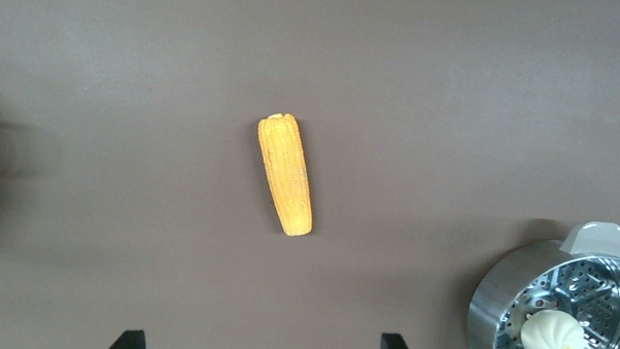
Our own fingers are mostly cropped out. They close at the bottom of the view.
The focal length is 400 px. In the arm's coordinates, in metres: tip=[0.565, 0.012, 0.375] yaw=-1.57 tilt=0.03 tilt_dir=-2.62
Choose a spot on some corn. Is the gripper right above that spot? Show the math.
Corn: pixel (280, 141)
Spot straight below the gripper: (277, 206)
Offset right in the image ~ 0.005 m
Offset up in the image ~ 0.081 m
Image right, in the arm's axes = (cos(yaw), sin(yaw)) = (cos(-1.57), sin(-1.57)) = (0.001, -1.000)
Image up, in the arm's axes = (-sin(yaw), cos(yaw)) = (1.000, 0.001)
Move = offset right * image right + offset up * image up = 0.005 * (0.001, -1.000) + 0.081 * (1.000, 0.001) = (0.081, -0.005) m
New position = tip + move = (0.565, 0.012) + (0.081, -0.005) = (0.646, 0.007) m
Length of the move = sqrt(0.081**2 + (-0.005)**2) = 0.081 m
Lined up (within 0.02 m)? 0.081 >= 0.02, so no
